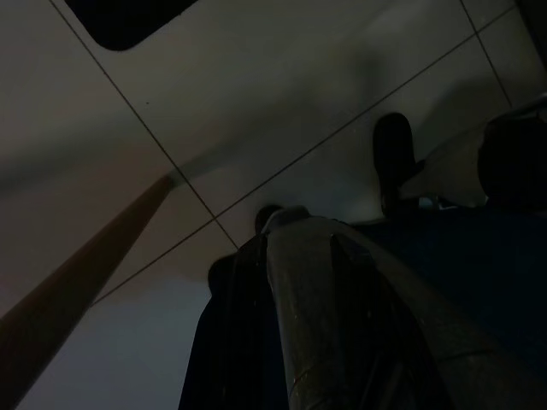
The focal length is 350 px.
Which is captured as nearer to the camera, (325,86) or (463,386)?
(463,386)

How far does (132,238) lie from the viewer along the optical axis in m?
0.370

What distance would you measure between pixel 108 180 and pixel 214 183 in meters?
0.179

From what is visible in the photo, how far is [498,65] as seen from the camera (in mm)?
629

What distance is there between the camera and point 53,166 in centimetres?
57.0

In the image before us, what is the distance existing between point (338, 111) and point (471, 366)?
21.59 inches

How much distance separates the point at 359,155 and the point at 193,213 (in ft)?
1.006

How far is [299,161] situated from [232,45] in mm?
220

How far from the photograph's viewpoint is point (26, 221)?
0.578m

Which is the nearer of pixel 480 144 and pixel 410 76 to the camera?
pixel 480 144

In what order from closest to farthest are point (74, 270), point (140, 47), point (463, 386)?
point (463, 386)
point (74, 270)
point (140, 47)

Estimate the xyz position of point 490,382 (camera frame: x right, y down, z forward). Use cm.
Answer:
(5.0, 4.2, 8.2)

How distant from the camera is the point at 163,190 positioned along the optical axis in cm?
53.3

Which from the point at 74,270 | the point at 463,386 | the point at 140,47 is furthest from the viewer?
the point at 140,47

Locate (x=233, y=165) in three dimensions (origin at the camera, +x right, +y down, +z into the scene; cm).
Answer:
(-7.1, -6.5, 58.5)

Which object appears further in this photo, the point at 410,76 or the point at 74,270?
the point at 410,76

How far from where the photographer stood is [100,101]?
567mm

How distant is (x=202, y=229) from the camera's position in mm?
601

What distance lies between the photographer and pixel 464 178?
1.259 feet

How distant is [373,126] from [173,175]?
0.354m

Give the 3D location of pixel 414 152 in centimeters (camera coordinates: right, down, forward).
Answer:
(25.2, -9.4, 63.1)

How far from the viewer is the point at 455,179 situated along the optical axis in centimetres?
40.1

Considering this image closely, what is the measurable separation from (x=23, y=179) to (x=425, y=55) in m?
0.709
